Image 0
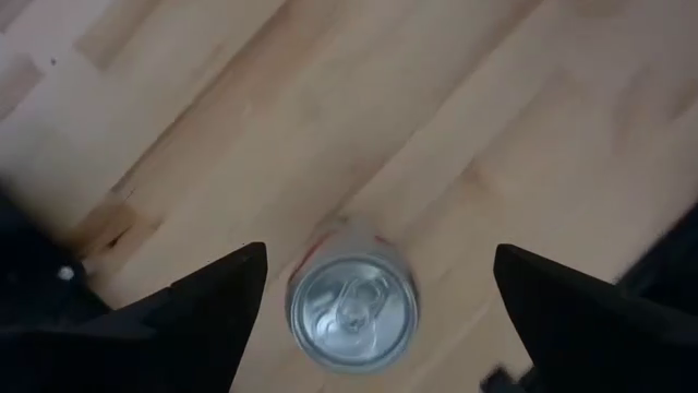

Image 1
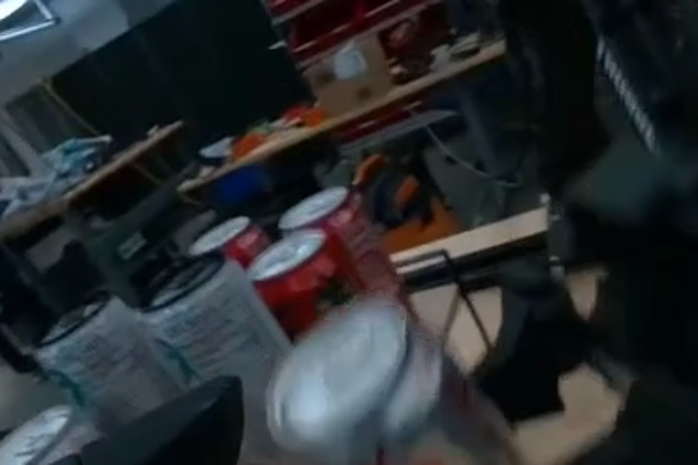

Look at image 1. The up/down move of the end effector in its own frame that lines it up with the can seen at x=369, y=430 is 4.1 cm down.
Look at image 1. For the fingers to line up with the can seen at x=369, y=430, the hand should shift 1.6 cm to the left.
